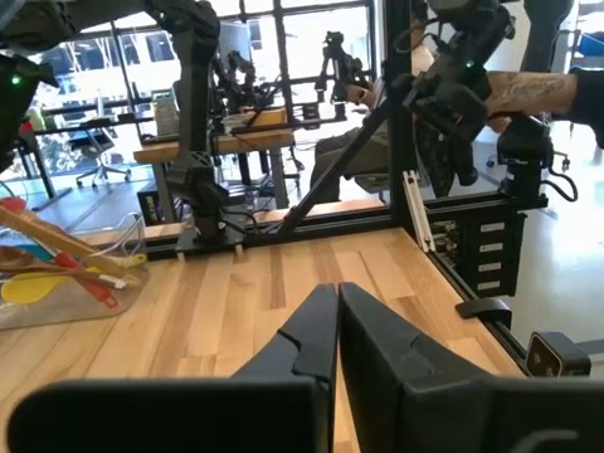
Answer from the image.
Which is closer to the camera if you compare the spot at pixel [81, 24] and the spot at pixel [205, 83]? the spot at pixel [81, 24]
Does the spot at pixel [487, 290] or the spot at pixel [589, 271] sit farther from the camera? the spot at pixel [589, 271]
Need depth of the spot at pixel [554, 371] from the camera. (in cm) 35.5 cm
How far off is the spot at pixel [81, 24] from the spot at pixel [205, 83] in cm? 19.6 cm
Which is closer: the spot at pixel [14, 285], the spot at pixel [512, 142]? the spot at pixel [14, 285]
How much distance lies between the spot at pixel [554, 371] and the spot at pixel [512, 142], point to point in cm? 51.2 cm
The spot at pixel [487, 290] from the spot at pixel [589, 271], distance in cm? 169.9 cm
